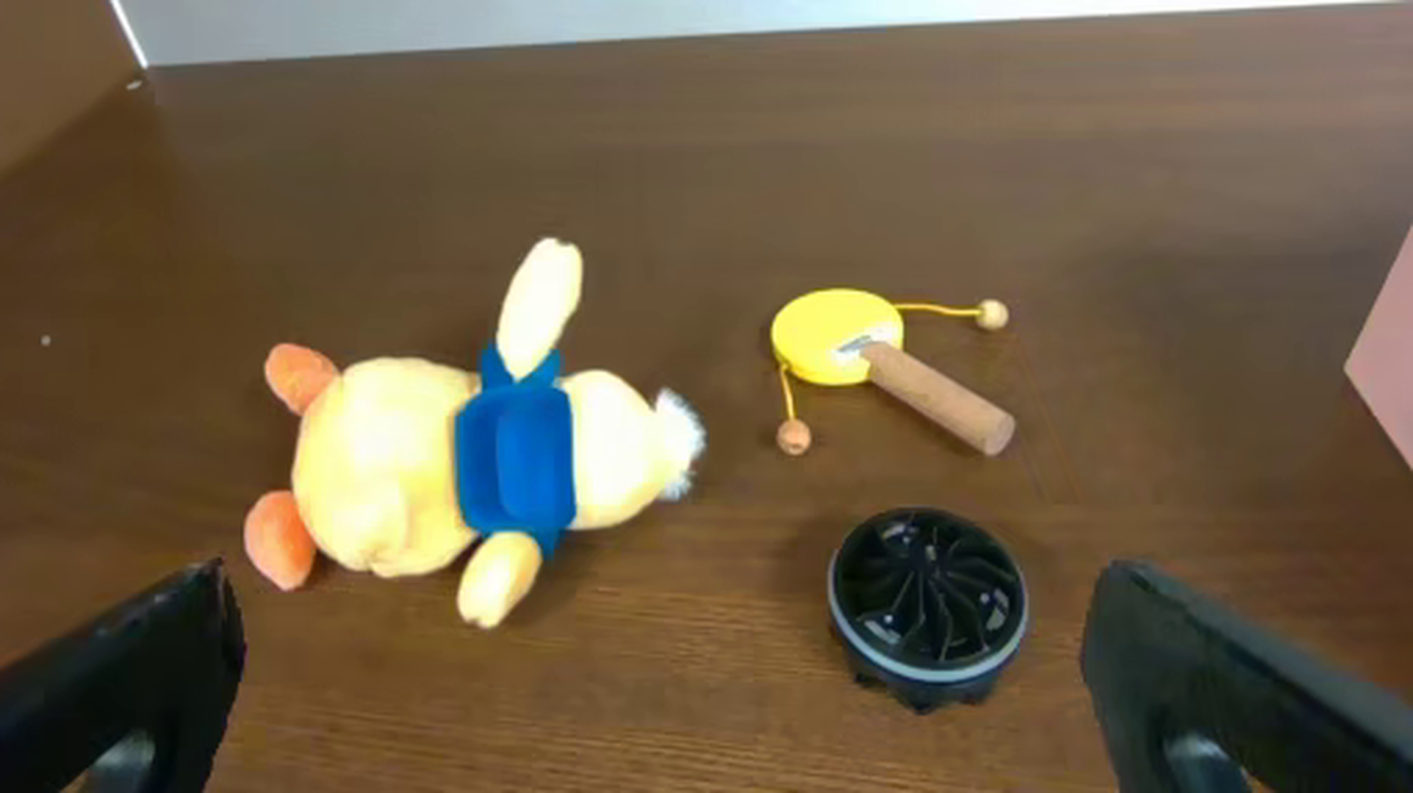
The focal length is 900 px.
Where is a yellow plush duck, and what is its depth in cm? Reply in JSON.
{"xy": [508, 456], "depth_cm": 26.1}
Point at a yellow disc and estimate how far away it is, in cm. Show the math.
Location: (827, 320)
Edges: (771, 336), (901, 336)
Apparent span = 901 - 771 = 130 px
Real span: about 4.9 cm
Depth = focal length * real span / apparent span = 900 * 4.9 / 130 = 33.9 cm
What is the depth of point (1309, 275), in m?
0.353
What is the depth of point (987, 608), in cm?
23.3
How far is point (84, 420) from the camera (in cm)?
37.6
